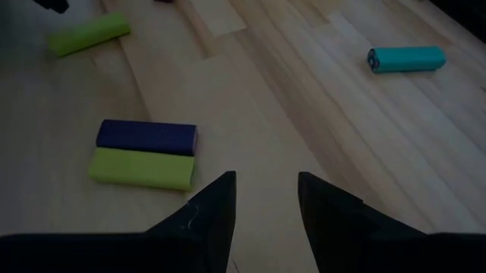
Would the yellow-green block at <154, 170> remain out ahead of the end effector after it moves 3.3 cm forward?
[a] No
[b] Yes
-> [b]
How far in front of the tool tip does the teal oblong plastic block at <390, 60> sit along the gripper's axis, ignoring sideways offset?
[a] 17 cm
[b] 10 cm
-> [a]
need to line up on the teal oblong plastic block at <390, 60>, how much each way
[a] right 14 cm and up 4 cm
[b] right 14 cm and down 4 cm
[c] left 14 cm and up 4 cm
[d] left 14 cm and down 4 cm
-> [a]
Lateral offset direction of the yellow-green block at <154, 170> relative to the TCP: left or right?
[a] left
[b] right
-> [a]
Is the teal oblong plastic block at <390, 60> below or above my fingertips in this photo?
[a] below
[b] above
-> [b]
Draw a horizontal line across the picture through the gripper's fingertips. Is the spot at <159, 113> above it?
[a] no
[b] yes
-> [b]
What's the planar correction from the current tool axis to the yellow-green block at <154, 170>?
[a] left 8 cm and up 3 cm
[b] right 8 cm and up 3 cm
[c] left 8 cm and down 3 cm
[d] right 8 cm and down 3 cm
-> [c]
